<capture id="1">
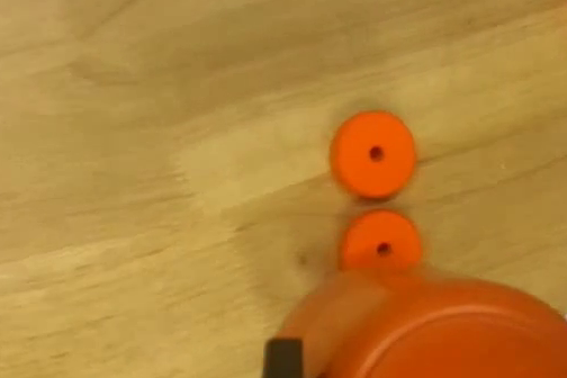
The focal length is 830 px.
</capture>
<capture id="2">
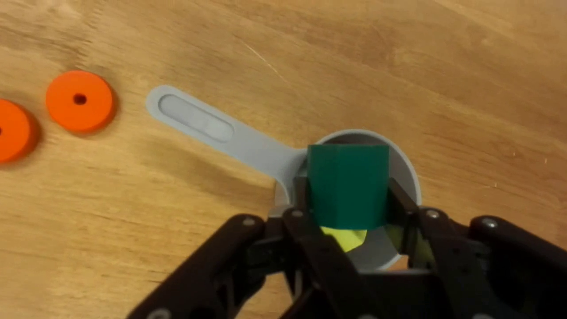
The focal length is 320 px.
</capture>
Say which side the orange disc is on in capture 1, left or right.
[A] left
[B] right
B

